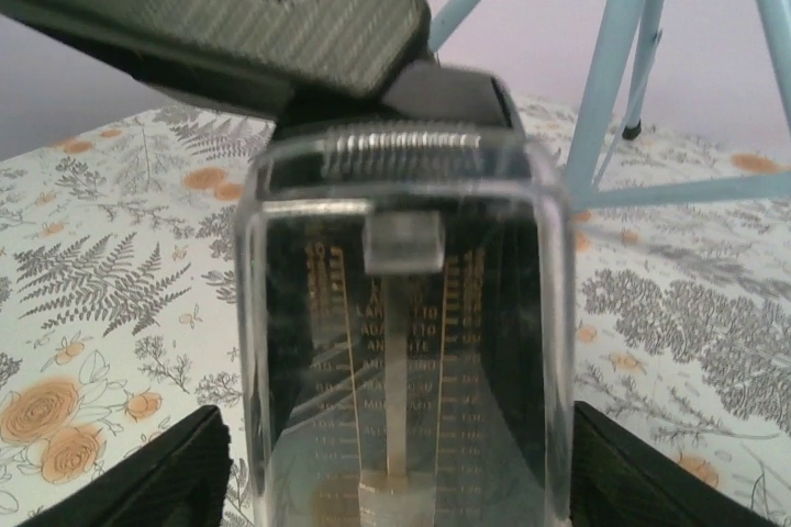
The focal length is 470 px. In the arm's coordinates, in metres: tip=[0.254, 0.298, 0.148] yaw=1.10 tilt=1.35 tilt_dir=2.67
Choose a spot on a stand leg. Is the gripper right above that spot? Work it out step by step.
Stand leg: at (788, 35)
Spot straight below the gripper: (397, 435)
Gap right in the image: about 0.157 m
Gap up in the image: about 0.155 m
Image right, in the arm's axes = (cos(yaw), sin(yaw)) = (cos(1.10), sin(1.10)) = (0.454, 0.891)
Image up, in the arm's axes = (-sin(yaw), cos(yaw)) = (-0.891, 0.454)
Move = gap right * image right + gap up * image up = 0.157 * (0.454, 0.891) + 0.155 * (-0.891, 0.454) = (-0.067, 0.210) m
Goal = tip + move = (0.254, 0.298) + (-0.067, 0.210) = (0.187, 0.508) m
Distance to move = sqrt((-0.067)^2 + 0.210^2) = 0.220 m
Lined up (within 0.02 m)? 0.220 >= 0.02, so no
